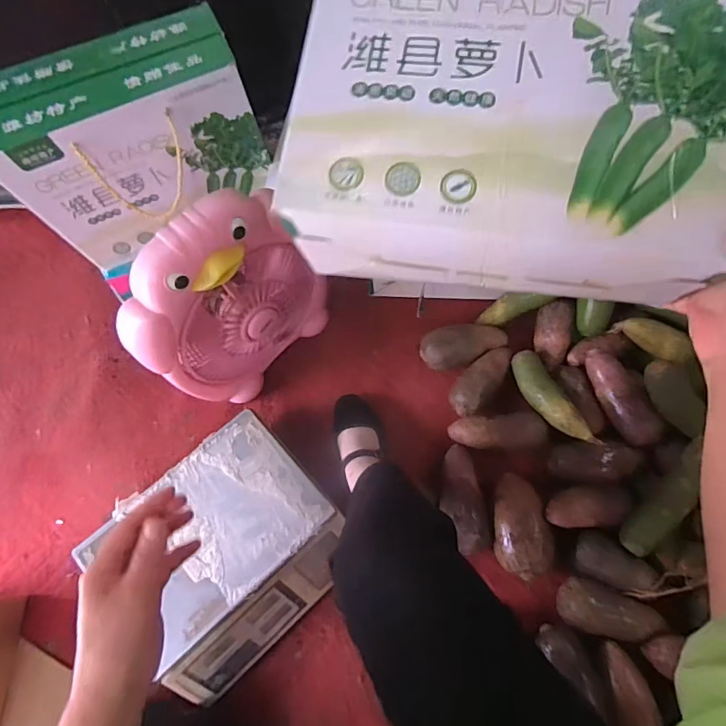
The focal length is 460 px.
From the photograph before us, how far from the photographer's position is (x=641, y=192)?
31.7 centimetres

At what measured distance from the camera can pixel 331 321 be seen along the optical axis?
3.081 feet

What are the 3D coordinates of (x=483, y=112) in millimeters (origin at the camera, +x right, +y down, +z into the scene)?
(94, -191, 347)

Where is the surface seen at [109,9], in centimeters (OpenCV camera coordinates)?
(-42.3, -59.7, 81.6)

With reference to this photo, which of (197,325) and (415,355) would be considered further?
(415,355)

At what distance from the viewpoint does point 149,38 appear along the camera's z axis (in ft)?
2.236

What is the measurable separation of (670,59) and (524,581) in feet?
2.283

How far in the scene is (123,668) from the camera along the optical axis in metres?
0.329

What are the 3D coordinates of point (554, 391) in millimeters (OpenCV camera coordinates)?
(333, 49, 771)

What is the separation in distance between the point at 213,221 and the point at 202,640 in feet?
1.918

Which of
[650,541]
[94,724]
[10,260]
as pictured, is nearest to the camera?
[94,724]

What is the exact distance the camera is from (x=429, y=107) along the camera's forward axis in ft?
1.165

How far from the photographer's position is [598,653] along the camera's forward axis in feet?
2.207

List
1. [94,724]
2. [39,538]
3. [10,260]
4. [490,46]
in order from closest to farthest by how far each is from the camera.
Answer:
[94,724]
[490,46]
[39,538]
[10,260]

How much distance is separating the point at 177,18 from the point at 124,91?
0.152 meters

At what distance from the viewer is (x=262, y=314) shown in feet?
2.491

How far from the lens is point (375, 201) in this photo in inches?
13.73

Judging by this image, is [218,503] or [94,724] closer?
[94,724]

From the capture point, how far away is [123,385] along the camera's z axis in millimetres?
941

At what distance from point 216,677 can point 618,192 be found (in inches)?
32.45

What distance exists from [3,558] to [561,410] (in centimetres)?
100.3

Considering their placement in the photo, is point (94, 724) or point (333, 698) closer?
point (94, 724)

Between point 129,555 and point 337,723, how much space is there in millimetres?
552
